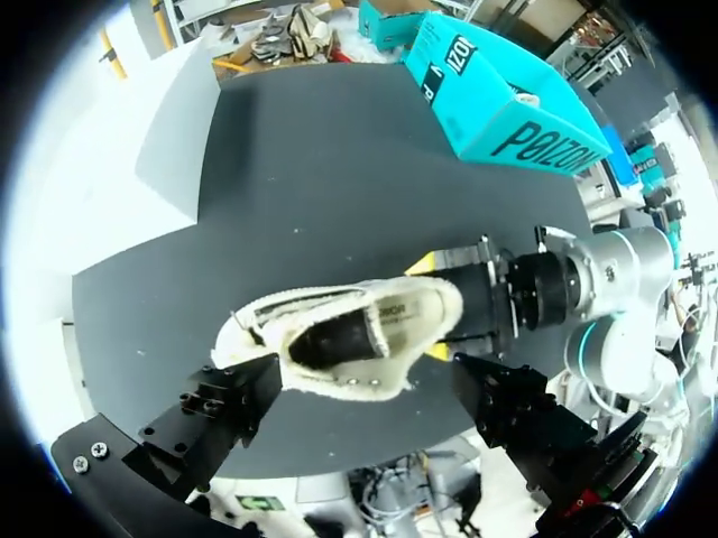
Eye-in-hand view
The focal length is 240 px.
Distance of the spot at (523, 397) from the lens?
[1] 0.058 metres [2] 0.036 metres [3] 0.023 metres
1
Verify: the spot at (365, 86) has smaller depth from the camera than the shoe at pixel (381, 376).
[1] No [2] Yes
1
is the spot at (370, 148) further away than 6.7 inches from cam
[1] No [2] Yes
2
